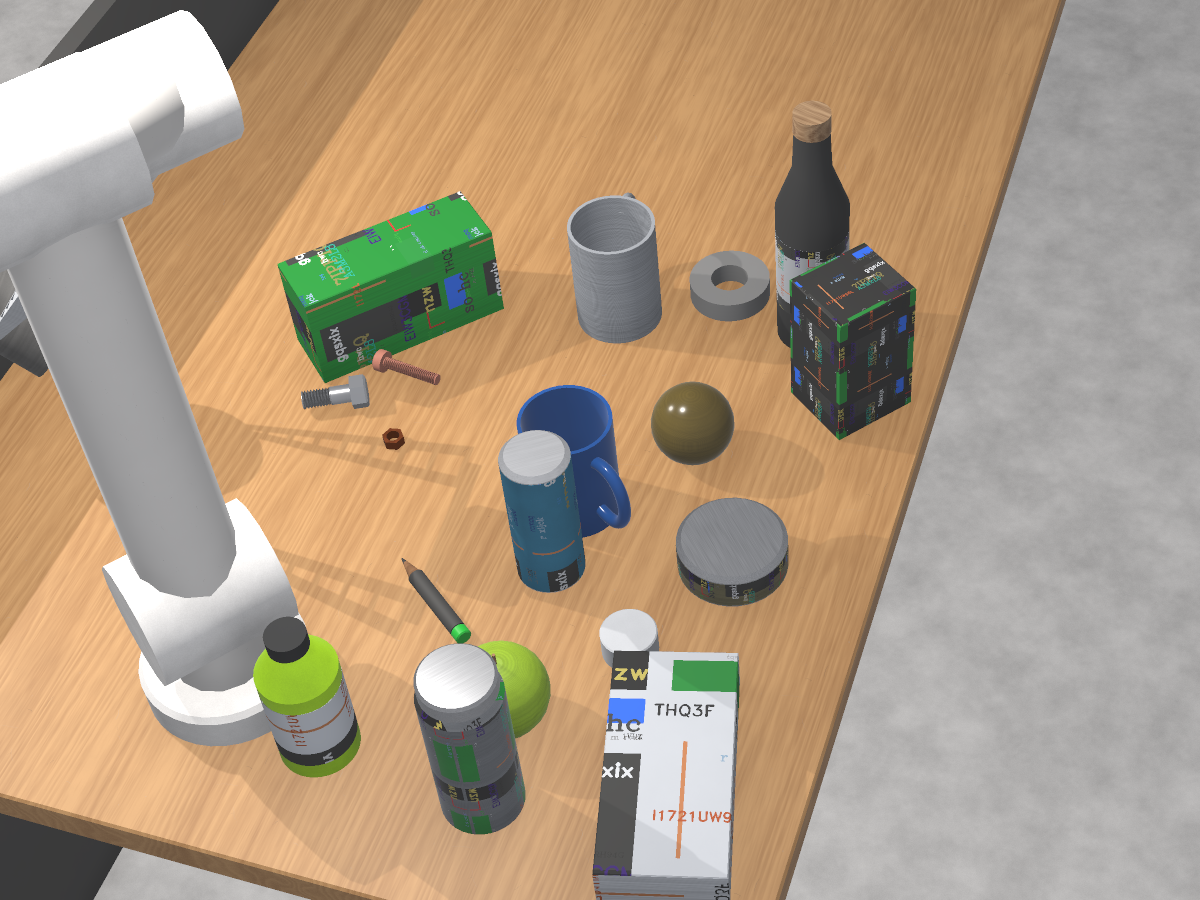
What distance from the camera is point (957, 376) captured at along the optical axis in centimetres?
248.0

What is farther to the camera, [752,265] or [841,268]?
[752,265]

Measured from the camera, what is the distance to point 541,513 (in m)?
1.45

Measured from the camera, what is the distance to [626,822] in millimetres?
1343

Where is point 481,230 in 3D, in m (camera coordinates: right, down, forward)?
(-0.100, -0.185, 1.678)

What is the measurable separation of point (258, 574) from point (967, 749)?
3.242 ft

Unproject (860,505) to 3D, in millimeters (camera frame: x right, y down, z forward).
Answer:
(204, 43, 1560)

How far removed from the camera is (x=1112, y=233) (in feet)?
8.63

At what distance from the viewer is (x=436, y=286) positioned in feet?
5.54

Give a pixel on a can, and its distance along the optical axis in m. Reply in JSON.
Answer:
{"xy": [732, 551], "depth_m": 1.495}

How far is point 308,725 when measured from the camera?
1384mm

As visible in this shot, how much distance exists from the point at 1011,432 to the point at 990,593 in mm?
250

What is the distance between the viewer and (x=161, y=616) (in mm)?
1362

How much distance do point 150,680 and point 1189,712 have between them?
117.0 cm

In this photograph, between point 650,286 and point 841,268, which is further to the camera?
point 650,286

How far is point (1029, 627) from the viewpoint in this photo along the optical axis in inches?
87.15

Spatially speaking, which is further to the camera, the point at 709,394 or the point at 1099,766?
the point at 1099,766

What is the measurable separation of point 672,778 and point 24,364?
0.63 meters
